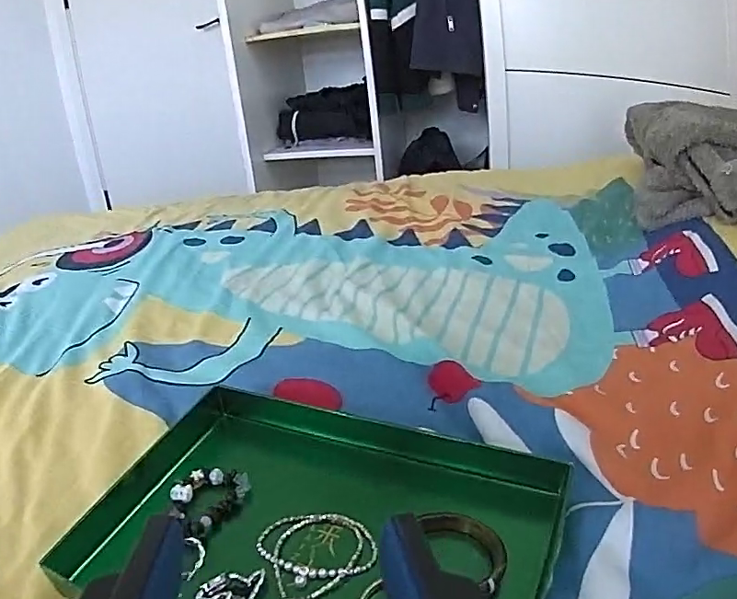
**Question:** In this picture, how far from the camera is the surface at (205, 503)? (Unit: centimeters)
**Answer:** 38 cm

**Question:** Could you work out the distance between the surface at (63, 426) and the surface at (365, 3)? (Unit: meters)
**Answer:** 1.38 m

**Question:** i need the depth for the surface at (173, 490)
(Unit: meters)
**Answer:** 0.38 m

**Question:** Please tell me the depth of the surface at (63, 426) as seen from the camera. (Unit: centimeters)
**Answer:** 47 cm

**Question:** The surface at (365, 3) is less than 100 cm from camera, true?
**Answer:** no

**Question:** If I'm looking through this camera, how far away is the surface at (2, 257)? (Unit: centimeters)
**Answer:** 103 cm

